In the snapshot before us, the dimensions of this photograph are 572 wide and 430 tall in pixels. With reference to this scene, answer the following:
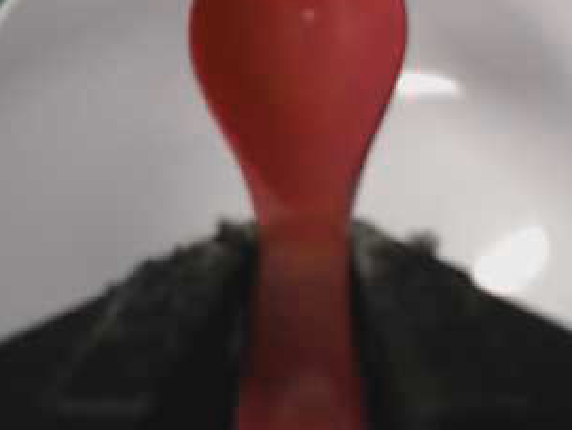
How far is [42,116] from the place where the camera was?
260mm

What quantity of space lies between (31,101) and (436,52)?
3.44 inches

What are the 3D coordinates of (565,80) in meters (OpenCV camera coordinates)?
(0.058, -0.028, 0.253)

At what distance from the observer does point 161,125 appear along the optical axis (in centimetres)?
27.7

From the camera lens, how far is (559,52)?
0.25 m

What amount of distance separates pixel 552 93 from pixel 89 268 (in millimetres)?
106

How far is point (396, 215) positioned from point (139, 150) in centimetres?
5.9

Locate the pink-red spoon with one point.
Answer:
(298,44)

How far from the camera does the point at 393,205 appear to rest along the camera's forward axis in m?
0.28

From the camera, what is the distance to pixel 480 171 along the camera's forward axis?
270mm

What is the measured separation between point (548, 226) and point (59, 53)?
11.0 centimetres

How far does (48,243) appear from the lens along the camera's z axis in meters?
0.26

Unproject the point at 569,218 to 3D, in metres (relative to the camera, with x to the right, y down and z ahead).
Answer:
(0.060, 0.001, 0.260)

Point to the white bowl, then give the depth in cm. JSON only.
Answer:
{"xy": [65, 156], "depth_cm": 26.6}

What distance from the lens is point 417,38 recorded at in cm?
26.9

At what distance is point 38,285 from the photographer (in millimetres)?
261
